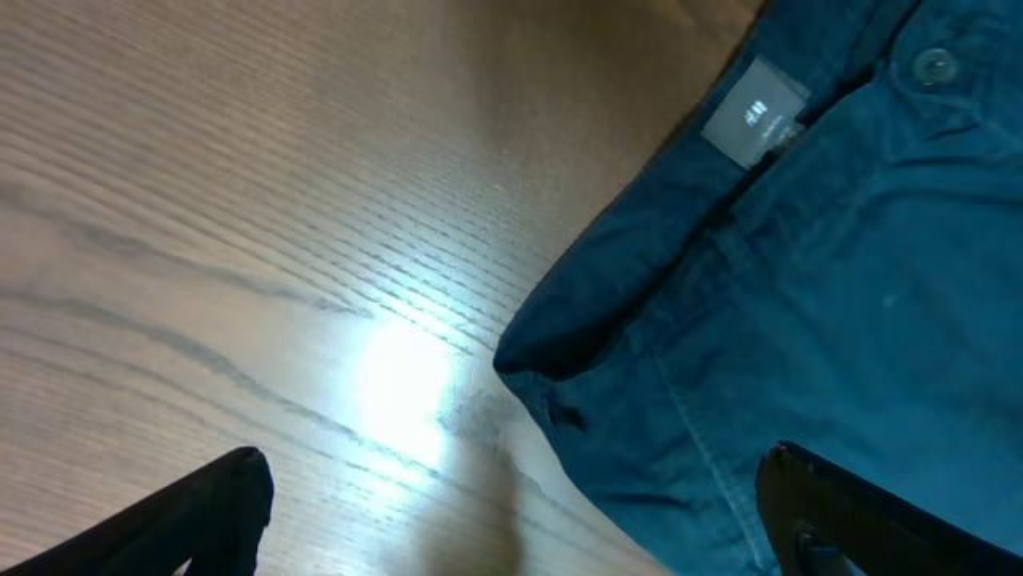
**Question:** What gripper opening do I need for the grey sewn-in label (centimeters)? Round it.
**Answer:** 4

